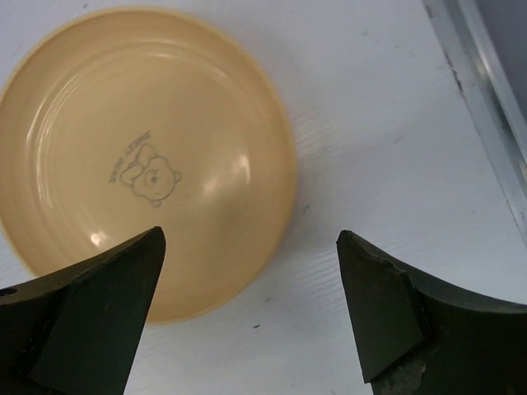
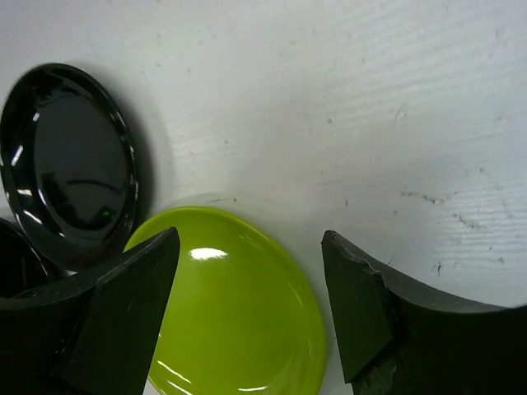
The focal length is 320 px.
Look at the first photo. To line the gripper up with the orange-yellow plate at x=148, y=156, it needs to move 0.076 m to the left.
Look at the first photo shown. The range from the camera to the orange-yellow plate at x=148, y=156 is 0.228 m.
